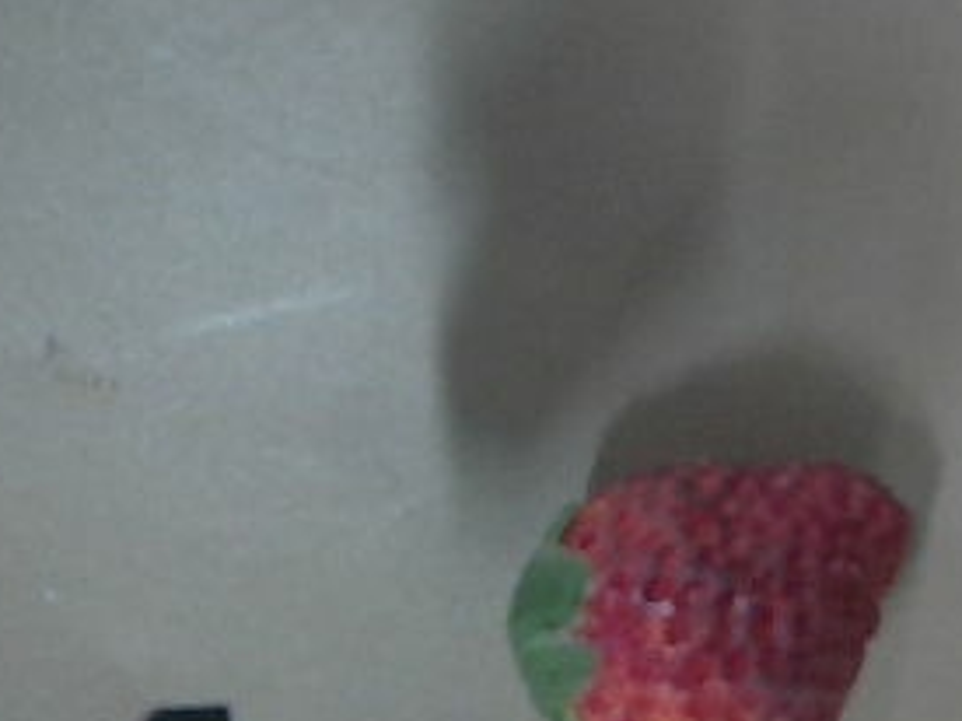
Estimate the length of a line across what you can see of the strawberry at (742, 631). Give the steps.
Real size ≈ 3.4 cm
Edge pixels: (512, 631), (872, 631)
Size in the image = 872 − 512 = 360 px
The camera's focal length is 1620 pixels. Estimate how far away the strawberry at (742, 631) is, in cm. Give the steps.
Distance = focal length × real size / size in the image = 1620 × 3.4 / 360 = 15.3 cm
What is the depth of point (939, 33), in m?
0.149
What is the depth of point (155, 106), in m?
0.161
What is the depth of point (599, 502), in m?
0.160
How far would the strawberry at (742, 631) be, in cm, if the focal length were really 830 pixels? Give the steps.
Distance = focal length × real size / size in the image = 830 × 3.4 / 360 = 7.8 cm
